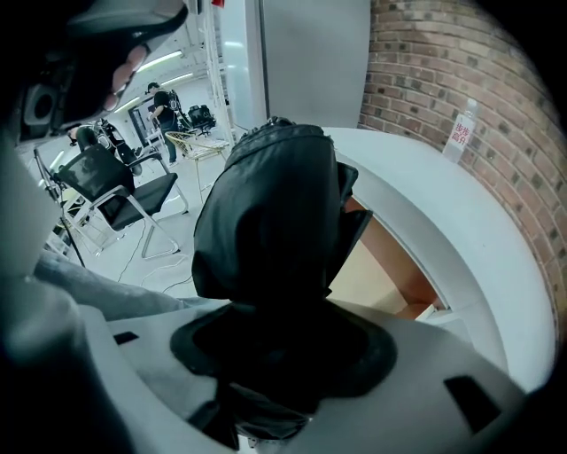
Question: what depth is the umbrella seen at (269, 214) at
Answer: From the lens, the umbrella seen at (269, 214) is about 73 mm away.

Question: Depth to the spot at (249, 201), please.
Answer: The z-distance from the camera to the spot at (249, 201) is 70 mm.

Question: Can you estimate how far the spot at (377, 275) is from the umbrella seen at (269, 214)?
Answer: A straight line from the umbrella seen at (269, 214) to the spot at (377, 275) would be 307 mm long.

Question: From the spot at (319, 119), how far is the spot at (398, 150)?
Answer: The real-world distance between the spot at (319, 119) and the spot at (398, 150) is approximately 421 mm.

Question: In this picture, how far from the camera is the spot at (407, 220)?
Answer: Judging by eye, the spot at (407, 220) is 130 mm from the camera.

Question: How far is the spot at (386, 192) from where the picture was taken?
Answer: The spot at (386, 192) lies at roughly 145 mm from the camera.

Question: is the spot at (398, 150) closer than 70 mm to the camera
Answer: Nope.

